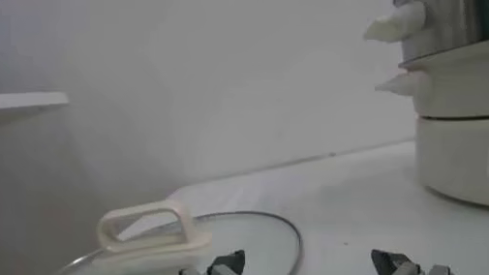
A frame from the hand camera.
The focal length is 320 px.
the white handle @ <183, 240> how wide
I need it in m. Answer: Something like 0.041m.
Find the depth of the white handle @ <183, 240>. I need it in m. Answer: Somewhere near 0.291m.
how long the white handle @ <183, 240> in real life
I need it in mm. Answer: Maybe 87mm.
